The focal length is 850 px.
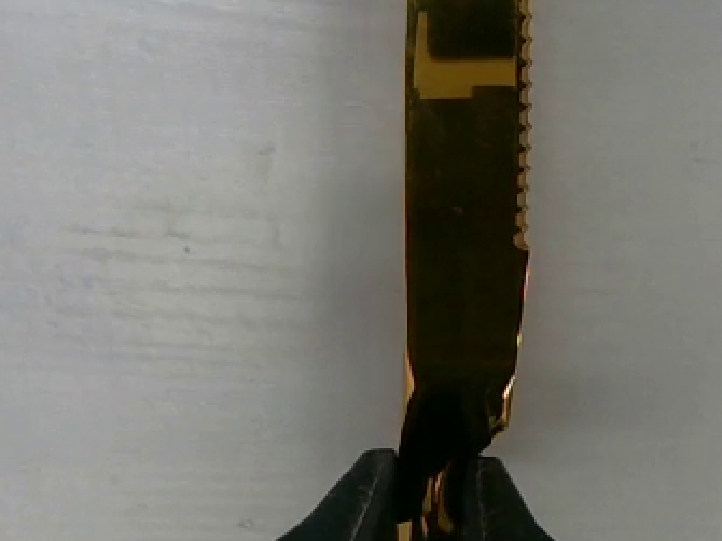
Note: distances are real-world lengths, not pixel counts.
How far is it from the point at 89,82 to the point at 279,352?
5.4 centimetres

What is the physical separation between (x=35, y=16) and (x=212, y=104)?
29 mm

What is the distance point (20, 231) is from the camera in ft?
0.50

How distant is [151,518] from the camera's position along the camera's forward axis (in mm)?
171

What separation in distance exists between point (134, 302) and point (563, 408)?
0.08 m

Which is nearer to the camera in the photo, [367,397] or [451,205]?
[451,205]

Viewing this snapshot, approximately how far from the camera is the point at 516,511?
0.350 feet

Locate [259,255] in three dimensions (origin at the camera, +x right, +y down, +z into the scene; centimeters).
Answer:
(-1.7, -0.2, 15.2)

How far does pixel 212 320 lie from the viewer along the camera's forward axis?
15.6 cm

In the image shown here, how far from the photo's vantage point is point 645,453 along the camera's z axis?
15.9cm

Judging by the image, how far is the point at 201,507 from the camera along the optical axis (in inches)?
6.66

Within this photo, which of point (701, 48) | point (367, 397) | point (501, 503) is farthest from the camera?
point (367, 397)

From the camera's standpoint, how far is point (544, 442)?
0.16 metres

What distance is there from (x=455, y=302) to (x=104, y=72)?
0.219ft

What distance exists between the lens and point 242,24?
0.458 ft

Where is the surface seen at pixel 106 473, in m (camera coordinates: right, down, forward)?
(-0.049, 0.040, 0.168)

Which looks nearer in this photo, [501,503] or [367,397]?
[501,503]
